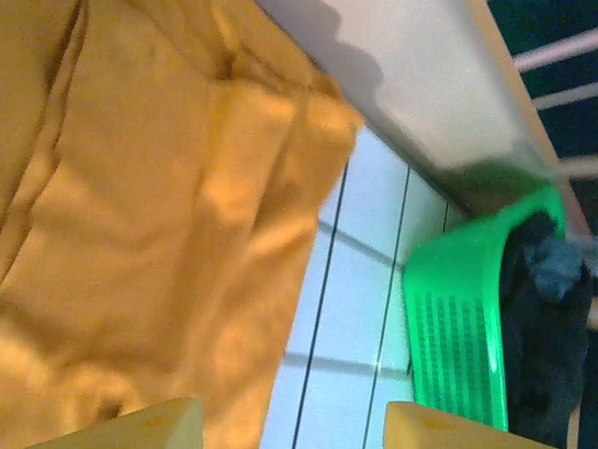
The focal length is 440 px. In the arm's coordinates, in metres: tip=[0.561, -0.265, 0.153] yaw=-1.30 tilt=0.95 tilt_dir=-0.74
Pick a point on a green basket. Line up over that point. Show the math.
Green basket: at (453, 271)
Spot straight below the gripper: (50, 341)
Error right in the image ~ 0.301 m
Error up in the image ~ 0.022 m
Image right, in the arm's axes = (cos(yaw), sin(yaw)) = (cos(-1.30), sin(-1.30)) = (0.267, -0.964)
Image up, in the arm's axes = (-sin(yaw), cos(yaw)) = (0.964, 0.267)
Move = error right * image right + error up * image up = 0.301 * (0.267, -0.964) + 0.022 * (0.964, 0.267) = (0.102, -0.284) m
Goal = tip + move = (0.561, -0.265) + (0.102, -0.284) = (0.663, -0.549) m
Length of the move = sqrt(0.102**2 + (-0.284)**2) = 0.302 m
Lined up to begin with (within 0.02 m)? 0.302 >= 0.02, so no
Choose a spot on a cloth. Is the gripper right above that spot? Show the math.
Cloth: at (146, 149)
Spot straight below the gripper: (50, 341)
Error right in the image ~ 0.044 m
Error up in the image ~ 0.086 m
Image right, in the arm's axes = (cos(yaw), sin(yaw)) = (cos(-1.30), sin(-1.30)) = (0.267, -0.964)
Image up, in the arm's axes = (-sin(yaw), cos(yaw)) = (0.964, 0.267)
Move = error right * image right + error up * image up = 0.044 * (0.267, -0.964) + 0.086 * (0.964, 0.267) = (0.095, -0.019) m
Goal = tip + move = (0.561, -0.265) + (0.095, -0.019) = (0.656, -0.284) m
Length of the move = sqrt(0.095**2 + (-0.019)**2) = 0.097 m
Lined up (within 0.02 m)? 0.097 >= 0.02, so no
